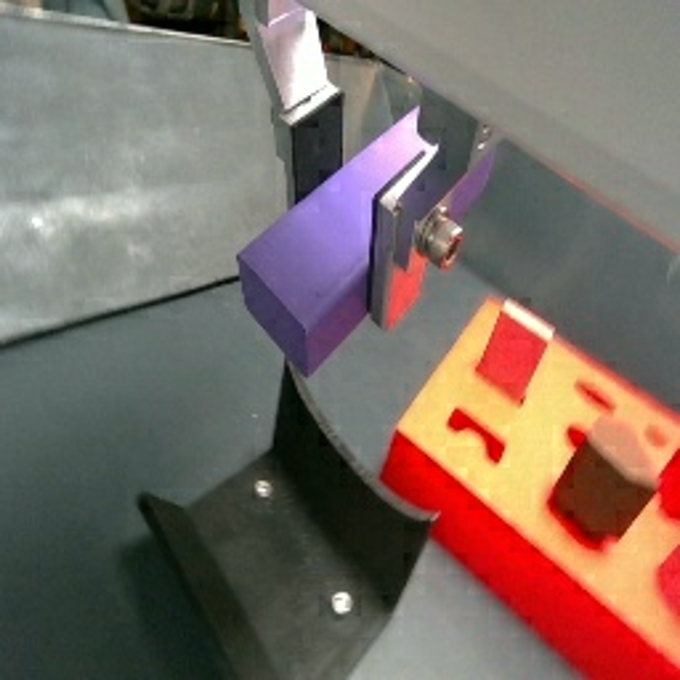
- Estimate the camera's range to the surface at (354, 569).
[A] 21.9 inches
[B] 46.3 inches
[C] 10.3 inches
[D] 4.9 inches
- C
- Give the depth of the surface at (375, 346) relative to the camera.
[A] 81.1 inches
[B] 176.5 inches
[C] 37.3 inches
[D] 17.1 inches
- D
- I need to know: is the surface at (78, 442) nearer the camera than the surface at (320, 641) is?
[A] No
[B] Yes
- A
